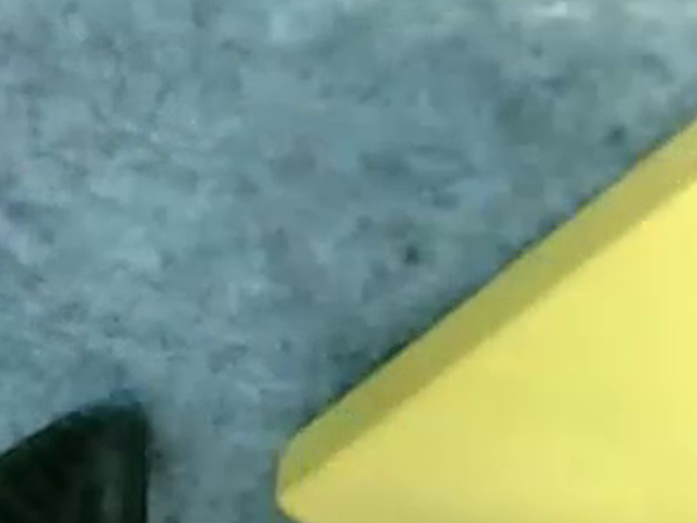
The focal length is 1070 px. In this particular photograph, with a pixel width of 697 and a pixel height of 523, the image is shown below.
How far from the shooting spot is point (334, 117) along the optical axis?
9.5cm

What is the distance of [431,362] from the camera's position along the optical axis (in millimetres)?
102

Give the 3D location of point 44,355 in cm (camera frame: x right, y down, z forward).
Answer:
(-3.2, 1.0, 11.0)

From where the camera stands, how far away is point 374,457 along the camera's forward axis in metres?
0.105

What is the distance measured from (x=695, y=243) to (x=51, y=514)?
0.202 feet

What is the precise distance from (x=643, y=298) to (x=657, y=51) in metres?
0.021

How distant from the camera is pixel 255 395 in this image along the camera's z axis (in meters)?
0.113

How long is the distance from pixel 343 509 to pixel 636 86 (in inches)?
1.93

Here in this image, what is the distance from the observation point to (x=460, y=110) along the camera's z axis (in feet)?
0.310

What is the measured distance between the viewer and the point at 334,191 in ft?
0.325

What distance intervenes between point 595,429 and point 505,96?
0.105ft

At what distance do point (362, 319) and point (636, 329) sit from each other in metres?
0.025

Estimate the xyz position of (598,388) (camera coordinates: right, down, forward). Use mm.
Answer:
(22, 11, 100)

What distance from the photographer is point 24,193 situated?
10.0 centimetres

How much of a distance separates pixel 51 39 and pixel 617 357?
0.057 meters

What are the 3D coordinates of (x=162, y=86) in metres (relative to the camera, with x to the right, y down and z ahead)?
(-0.016, -0.016, 0.093)

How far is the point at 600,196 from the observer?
9.8 centimetres

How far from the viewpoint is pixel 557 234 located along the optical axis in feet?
0.323
